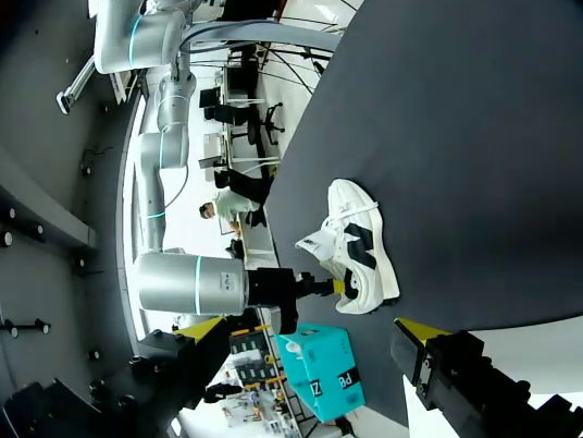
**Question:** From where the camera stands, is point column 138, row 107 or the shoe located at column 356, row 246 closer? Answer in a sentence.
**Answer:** The shoe located at column 356, row 246 sits closer.

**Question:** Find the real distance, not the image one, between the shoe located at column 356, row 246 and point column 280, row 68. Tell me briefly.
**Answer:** Best guess: 3.67m.

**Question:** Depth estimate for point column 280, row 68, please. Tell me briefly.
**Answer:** Somewhere near 3.11m.

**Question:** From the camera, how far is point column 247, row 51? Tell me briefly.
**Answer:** Somewhere near 3.59m.

